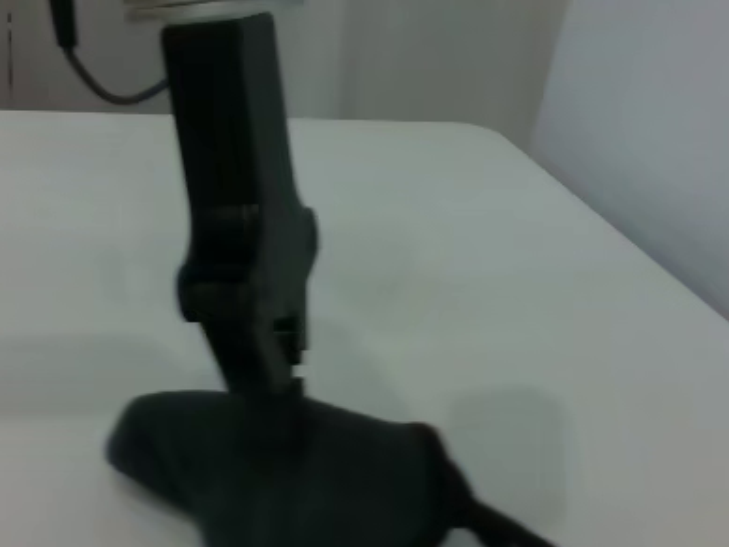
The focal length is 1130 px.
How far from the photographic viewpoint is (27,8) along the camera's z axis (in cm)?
186.0

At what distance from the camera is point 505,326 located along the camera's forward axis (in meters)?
0.58

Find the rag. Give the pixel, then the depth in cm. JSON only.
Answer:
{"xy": [297, 517], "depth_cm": 38.5}

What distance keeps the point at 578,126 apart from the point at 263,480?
0.49 metres

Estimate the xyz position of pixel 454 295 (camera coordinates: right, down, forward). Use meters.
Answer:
(0.048, 0.011, 0.599)

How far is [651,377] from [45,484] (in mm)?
302

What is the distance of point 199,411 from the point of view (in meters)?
0.42

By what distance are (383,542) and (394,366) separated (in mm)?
145

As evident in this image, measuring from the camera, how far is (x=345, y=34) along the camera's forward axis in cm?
140.2

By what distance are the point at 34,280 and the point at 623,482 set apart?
282 millimetres

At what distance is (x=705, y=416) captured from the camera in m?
0.54

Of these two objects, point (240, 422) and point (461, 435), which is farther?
point (461, 435)

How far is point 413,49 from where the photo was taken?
1228 mm

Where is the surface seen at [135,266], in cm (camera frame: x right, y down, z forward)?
(-11.3, -0.3, 55.9)

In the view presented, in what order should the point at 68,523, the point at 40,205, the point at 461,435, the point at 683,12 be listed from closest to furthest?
the point at 68,523, the point at 461,435, the point at 40,205, the point at 683,12

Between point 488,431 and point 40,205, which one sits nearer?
point 488,431

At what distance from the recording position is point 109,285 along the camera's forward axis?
0.54 meters

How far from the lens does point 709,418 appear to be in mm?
538
